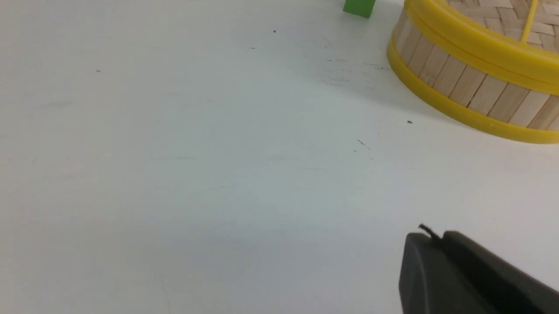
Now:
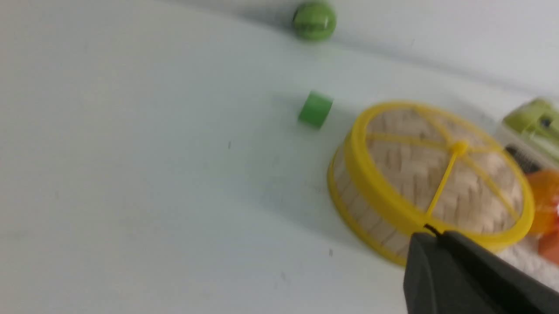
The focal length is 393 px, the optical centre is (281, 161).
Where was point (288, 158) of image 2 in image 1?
[345, 42]
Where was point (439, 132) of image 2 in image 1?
out of view
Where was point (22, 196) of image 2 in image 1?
[64, 68]
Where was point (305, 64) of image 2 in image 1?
out of view
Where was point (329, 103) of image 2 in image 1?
out of view
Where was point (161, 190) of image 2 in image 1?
[214, 65]
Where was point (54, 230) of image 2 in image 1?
[103, 92]
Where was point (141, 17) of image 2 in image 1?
out of view
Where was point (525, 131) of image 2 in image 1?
out of view
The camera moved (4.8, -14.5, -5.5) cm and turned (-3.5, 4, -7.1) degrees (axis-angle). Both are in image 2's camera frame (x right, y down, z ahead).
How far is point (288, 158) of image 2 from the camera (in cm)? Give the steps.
Match in image 1: (345, 42)
Lens distortion: small
Without the rotation = (345, 42) rotated by (3.5, -4, 7.1) degrees = (334, 24)
Parallax in y = 24 - 158 = -134 px
Pixels from centre = 24 - 161 = -137 px
Depth = (focal length * move down - pixels from centre * move ahead) / parallax = (393 * (-14.5) - (-137) * (-5.5)) / (-134) = (-5698.5 - 753.5) / (-134) = -6452 / (-134) = 48.1 cm
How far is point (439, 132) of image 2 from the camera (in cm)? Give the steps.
Match in image 1: out of view, so can't triangulate
Depth by eye ≈ 45.2 cm
